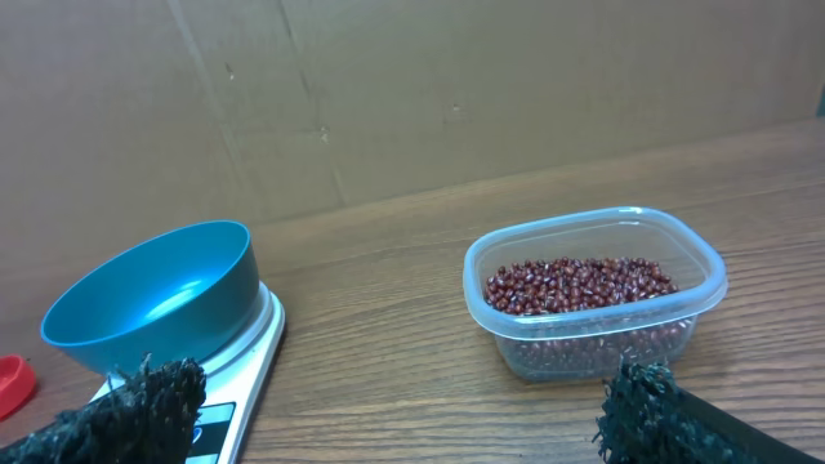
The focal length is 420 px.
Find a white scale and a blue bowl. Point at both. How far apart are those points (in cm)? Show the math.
White scale: pixel (236, 367), depth ~ 34.4 cm
Blue bowl: pixel (173, 290), depth ~ 42.6 cm
Offset across the image ~ 11.2 cm
Depth offset = 42.6 - 34.4 = 8.2 cm
Total distance = sqrt(offset across the image**2 + depth offset**2) = sqrt(11.2**2 + 8.2**2) = 13.9 cm
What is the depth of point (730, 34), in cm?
51.5
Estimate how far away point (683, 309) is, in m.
0.23
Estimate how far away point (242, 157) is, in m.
0.62
